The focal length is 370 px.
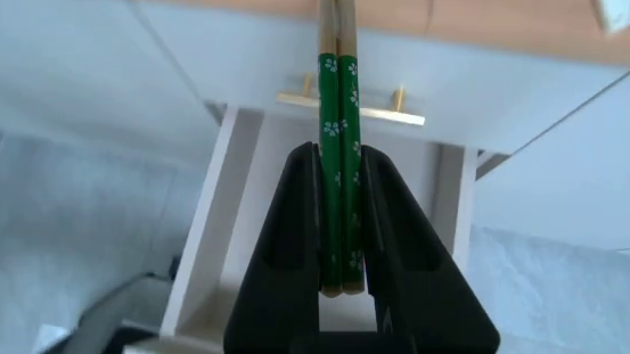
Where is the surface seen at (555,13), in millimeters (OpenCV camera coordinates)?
(166, -113, 253)

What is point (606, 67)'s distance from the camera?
0.831 ft

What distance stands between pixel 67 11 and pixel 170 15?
10.9 cm

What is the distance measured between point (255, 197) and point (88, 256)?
2.184 feet

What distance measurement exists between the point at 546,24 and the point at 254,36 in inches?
8.60

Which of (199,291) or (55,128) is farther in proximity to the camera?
(55,128)

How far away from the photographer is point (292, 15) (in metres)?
0.261

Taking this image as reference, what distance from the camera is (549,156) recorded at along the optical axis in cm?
42.5

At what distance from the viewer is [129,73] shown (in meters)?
0.439

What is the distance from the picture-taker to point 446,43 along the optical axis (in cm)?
26.2

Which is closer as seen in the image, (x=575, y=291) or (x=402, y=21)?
(x=402, y=21)

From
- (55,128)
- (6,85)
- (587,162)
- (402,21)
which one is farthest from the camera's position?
(55,128)

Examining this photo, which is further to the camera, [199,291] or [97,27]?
[199,291]

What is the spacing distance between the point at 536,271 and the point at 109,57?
1036 millimetres

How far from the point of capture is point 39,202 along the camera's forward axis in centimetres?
105.8

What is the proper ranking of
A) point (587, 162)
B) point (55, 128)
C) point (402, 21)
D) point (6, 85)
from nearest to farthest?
point (402, 21), point (587, 162), point (6, 85), point (55, 128)

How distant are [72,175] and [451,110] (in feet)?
3.606

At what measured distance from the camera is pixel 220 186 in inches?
21.18

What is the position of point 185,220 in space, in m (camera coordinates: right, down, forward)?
(-0.356, 0.118, 1.018)

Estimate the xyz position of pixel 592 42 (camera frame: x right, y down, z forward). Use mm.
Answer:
(186, -90, 246)

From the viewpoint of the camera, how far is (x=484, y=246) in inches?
38.38

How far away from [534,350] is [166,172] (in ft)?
3.485

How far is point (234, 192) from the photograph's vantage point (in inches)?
23.35
